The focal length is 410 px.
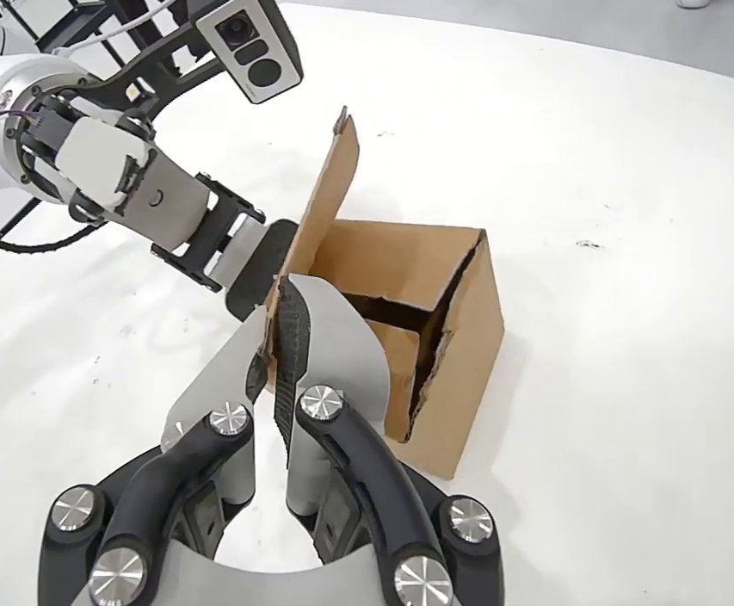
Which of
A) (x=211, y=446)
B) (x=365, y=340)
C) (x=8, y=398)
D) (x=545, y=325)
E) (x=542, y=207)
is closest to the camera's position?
(x=211, y=446)

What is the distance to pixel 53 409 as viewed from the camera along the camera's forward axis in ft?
0.99

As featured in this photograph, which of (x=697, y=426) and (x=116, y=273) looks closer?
(x=697, y=426)

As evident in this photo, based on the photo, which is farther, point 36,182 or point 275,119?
point 275,119

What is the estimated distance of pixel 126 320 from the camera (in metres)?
0.33

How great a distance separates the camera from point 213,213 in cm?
20.1

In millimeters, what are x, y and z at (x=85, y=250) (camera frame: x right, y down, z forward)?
(-309, -56, 409)

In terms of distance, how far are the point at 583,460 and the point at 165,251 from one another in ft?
0.70

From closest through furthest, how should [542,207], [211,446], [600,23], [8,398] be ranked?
1. [211,446]
2. [542,207]
3. [8,398]
4. [600,23]

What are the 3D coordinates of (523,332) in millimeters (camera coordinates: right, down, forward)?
(77, 16, 229)

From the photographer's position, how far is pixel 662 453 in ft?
0.61

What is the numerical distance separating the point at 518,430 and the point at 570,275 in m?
0.09

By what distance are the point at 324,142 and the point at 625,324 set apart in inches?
10.40

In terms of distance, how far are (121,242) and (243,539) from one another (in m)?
0.32

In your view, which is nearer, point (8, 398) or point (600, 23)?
point (8, 398)

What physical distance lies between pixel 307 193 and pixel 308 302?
0.824 feet

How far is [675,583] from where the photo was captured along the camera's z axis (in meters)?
0.16

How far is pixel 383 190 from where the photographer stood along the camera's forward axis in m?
0.31

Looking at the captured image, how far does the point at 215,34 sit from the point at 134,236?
0.889 ft

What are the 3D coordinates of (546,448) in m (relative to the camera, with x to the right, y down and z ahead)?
(0.078, 0.065, 0.199)

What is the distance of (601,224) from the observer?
0.25 meters

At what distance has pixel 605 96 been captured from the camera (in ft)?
0.96

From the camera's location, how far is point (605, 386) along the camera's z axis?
8.09 inches
